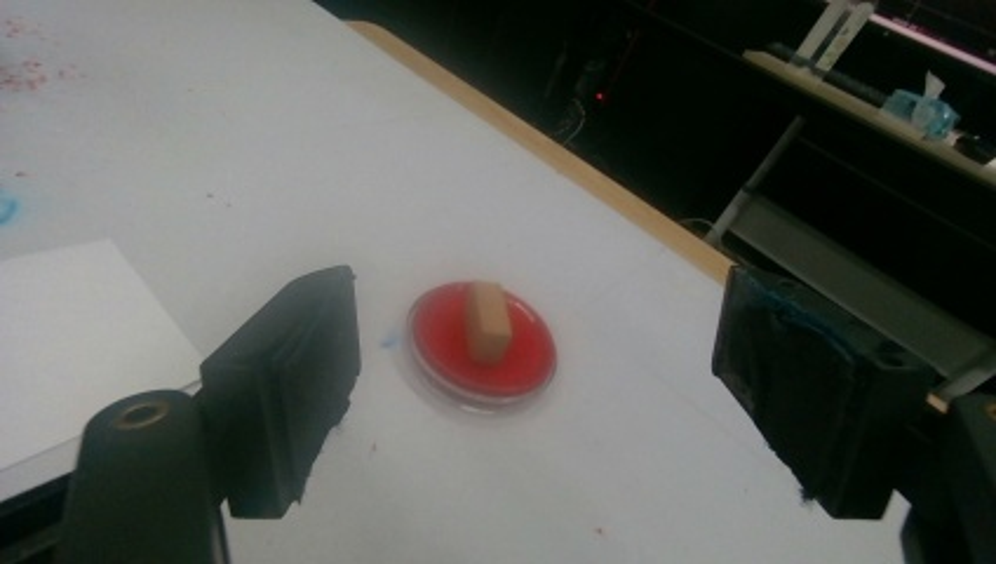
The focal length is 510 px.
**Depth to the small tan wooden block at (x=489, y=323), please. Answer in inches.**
Its depth is about 9.3 inches.

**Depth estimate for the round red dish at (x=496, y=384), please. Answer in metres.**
Depth: 0.240 metres.

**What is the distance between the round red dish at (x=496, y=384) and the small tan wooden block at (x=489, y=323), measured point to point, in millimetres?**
Straight line: 29 millimetres.

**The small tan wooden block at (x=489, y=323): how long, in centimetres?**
It's 4.0 centimetres long.

